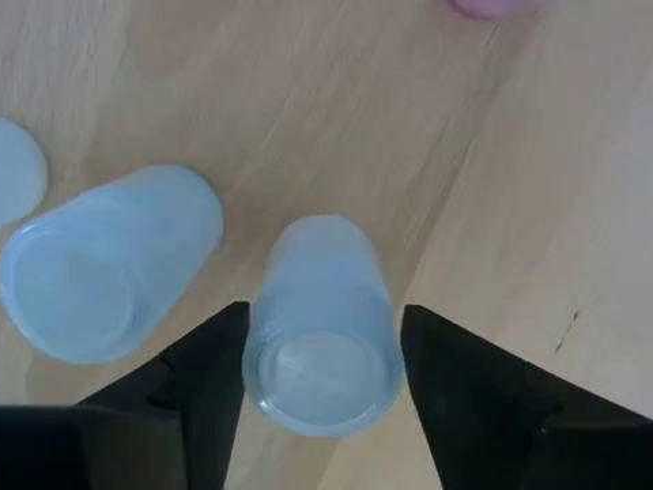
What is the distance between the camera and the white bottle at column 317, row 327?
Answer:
About 8 centimetres.
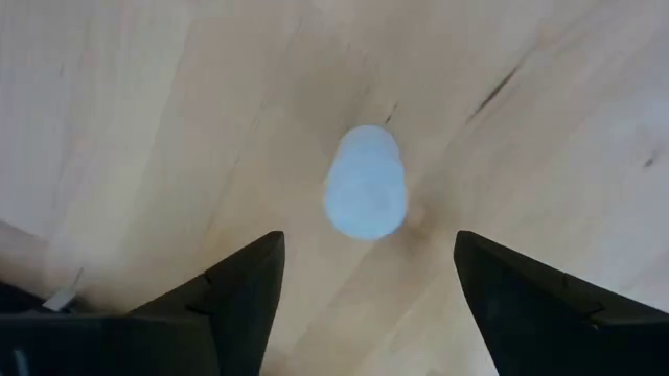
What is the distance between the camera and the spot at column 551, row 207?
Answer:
About 19 centimetres.
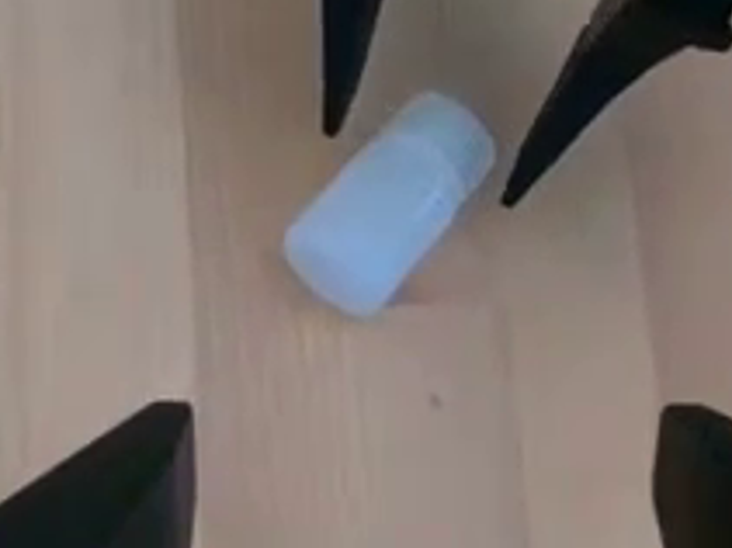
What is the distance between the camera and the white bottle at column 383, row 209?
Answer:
About 31 centimetres.
